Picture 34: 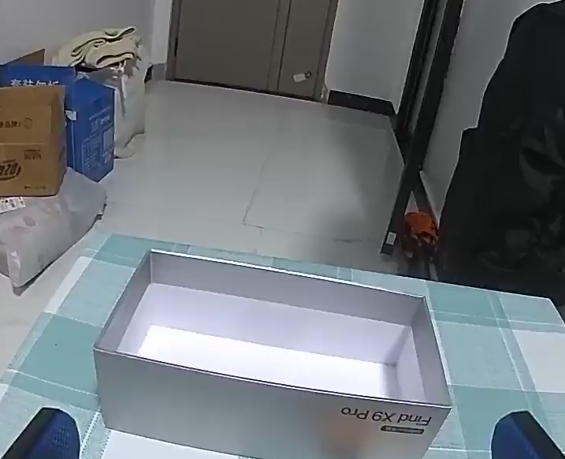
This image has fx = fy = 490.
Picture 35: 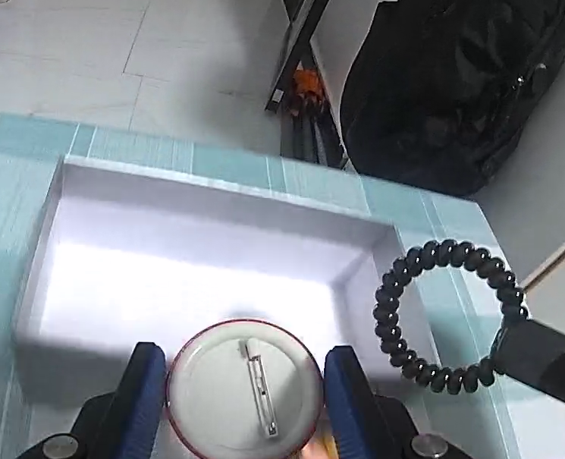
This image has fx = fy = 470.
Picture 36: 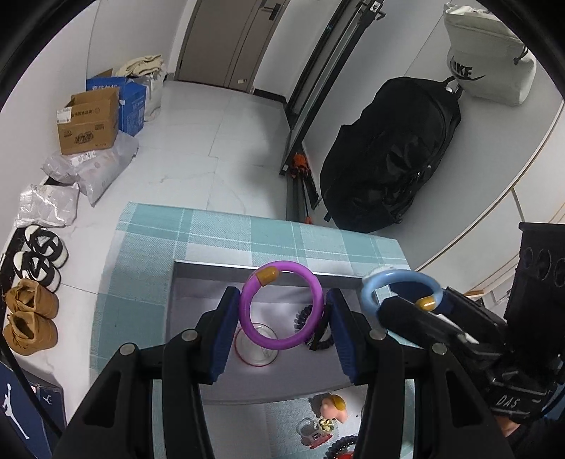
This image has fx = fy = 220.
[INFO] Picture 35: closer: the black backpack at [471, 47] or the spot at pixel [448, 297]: spot at pixel [448, 297]
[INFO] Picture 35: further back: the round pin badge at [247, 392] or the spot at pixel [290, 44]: spot at pixel [290, 44]
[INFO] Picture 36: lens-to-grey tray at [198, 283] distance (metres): 0.16
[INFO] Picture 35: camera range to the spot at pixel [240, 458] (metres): 0.10
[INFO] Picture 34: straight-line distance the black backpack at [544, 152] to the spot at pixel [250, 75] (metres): 2.18
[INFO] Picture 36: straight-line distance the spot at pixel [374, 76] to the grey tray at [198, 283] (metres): 0.97
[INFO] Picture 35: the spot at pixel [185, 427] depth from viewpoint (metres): 0.11
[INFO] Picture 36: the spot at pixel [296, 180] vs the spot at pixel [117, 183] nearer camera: spot at pixel [117, 183]
